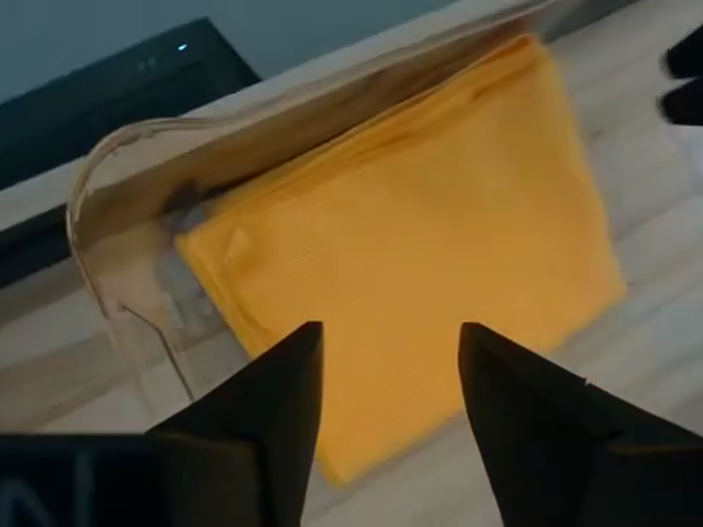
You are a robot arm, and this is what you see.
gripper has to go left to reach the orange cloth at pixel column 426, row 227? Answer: no
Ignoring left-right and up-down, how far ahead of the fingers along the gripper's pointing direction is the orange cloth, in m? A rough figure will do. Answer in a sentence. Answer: The forward distance from the fingertips along the approach axis to the orange cloth is 0.15 metres.
